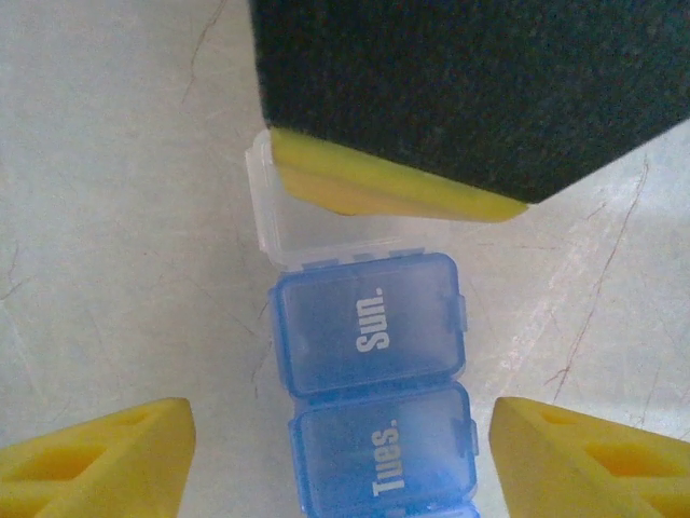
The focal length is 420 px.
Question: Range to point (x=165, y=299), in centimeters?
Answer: roughly 10.5 cm

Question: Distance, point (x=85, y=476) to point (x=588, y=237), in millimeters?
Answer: roughly 123 mm

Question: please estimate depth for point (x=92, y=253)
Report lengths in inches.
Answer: roughly 4.0 in

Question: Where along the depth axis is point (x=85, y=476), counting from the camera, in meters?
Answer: roughly 0.056 m

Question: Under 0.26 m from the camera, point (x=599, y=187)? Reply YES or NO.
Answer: YES

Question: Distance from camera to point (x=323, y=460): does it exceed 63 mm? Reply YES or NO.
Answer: YES

